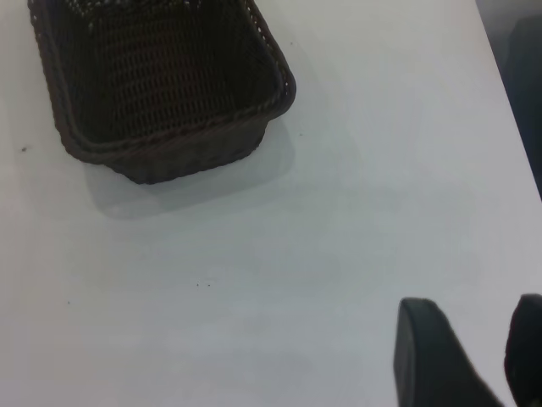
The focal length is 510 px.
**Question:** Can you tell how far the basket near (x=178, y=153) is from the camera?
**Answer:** 17.3 inches

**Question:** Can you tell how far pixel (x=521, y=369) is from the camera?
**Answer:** 4.8 inches

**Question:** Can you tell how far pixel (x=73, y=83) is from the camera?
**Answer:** 17.8 inches

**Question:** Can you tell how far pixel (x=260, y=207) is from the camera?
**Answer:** 19.7 inches

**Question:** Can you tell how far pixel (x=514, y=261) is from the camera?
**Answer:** 19.1 inches

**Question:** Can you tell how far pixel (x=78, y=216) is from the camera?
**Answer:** 19.1 inches

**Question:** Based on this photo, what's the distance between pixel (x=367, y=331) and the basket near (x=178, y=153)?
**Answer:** 8.7 inches

